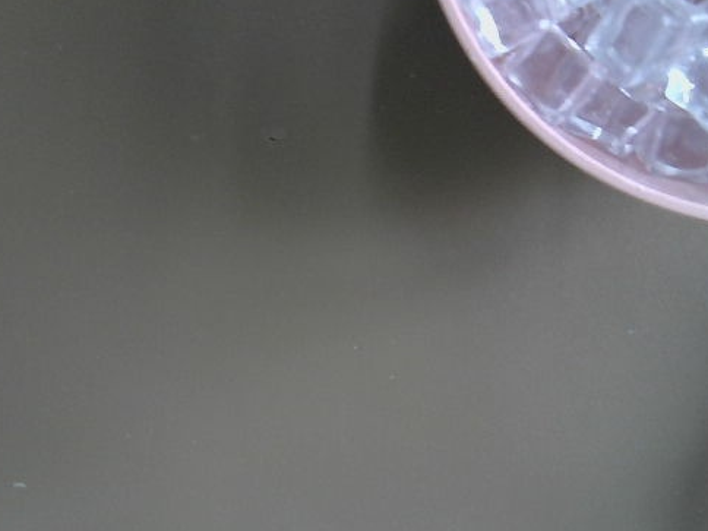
[request] Work out how far point (24, 335) is from the camera's viewpoint.
(A) 2.6 in (B) 27.0 in (C) 12.3 in (D) 5.6 in
[reply] (C)
[request] From this vantage point, how far off is point (577, 477)?
(A) 5.5 in (B) 7.8 in (C) 11.0 in (D) 3.8 in
[reply] (C)
[request] How far does point (528, 173) lie from the point of view of this shot?
(A) 10.5 in (B) 21.9 in
[reply] (A)
[request] Please tell me the depth of point (25, 32) as seen from the camera.
(A) 11.6 in (B) 44.0 in (C) 5.9 in (D) 22.6 in
[reply] (A)
